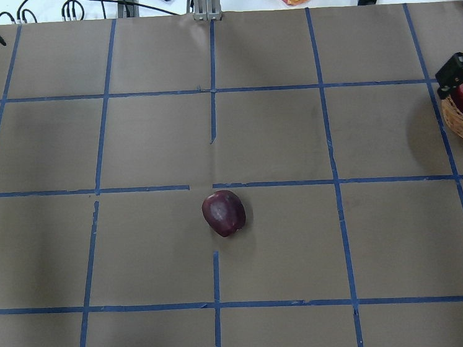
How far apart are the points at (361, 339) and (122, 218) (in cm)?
49.6
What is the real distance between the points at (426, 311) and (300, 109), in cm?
47.1
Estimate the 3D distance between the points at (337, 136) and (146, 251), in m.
0.46
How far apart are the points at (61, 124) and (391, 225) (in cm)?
72.6
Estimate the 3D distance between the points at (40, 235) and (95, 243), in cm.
11.6
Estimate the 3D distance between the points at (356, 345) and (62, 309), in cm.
52.8
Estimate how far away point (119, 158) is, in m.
0.92
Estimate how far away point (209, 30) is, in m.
1.05
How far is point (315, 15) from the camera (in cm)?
105.3
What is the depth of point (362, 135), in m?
0.91
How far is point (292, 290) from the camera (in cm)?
79.1
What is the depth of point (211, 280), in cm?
80.5
